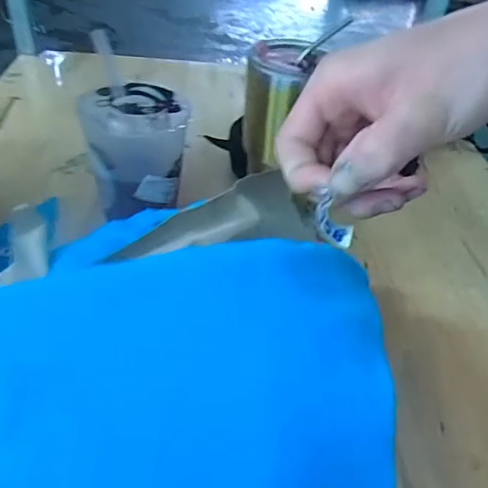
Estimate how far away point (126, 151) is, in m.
0.465
